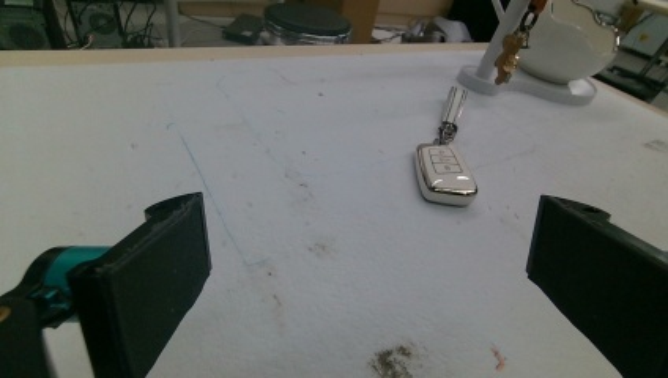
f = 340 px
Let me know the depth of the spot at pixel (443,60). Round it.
20 in from the camera.

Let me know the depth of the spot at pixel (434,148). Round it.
11 in from the camera.

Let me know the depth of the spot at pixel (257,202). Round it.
9 in from the camera.

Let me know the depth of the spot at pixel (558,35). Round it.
17 in from the camera.

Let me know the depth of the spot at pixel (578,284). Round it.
3 in from the camera.

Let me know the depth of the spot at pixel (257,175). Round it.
9 in from the camera.

